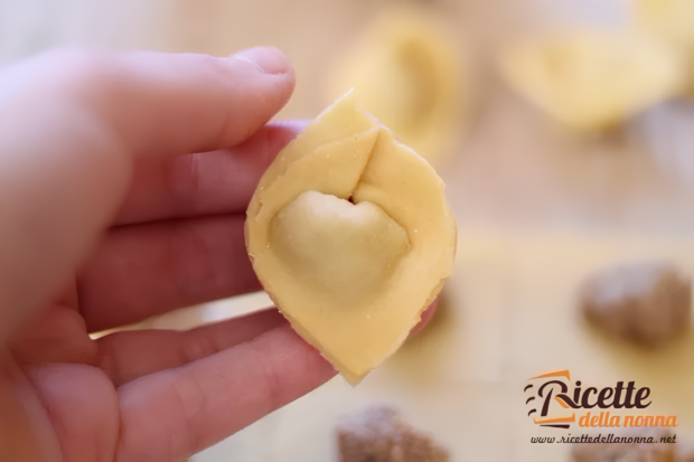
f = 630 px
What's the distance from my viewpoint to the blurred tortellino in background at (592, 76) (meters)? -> About 0.182 m.
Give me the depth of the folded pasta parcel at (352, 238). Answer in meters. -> That's 0.119 m.
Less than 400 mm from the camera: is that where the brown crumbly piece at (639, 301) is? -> Yep
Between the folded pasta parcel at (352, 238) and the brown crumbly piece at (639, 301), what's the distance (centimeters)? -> Roughly 9.1 cm.
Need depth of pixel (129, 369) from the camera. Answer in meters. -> It's roughly 0.129 m from the lens.
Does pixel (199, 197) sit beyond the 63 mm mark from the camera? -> Yep
